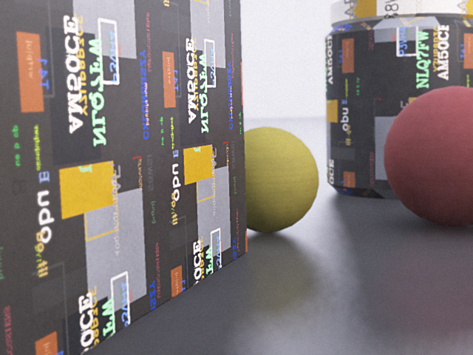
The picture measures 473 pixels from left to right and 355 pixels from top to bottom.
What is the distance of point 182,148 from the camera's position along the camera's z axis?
19.1 centimetres

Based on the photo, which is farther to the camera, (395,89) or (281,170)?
(395,89)

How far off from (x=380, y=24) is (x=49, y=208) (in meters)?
0.259

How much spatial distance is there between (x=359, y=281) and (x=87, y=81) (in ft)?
0.328

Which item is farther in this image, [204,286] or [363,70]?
[363,70]

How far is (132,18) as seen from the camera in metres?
0.164

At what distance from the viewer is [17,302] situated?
0.413 feet

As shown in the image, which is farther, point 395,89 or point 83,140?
point 395,89

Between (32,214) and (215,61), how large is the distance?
98 millimetres

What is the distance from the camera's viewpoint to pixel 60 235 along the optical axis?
0.138 metres

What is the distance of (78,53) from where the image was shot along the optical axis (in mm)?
143

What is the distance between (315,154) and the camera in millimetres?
685

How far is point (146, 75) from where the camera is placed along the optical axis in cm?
17.1

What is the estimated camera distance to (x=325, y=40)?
15.28 inches

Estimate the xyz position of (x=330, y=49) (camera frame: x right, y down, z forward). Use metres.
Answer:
(0.052, -0.070, 0.379)

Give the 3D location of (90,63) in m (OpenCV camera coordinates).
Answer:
(-0.031, -0.024, 0.148)

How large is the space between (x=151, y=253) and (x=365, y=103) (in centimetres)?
21.3
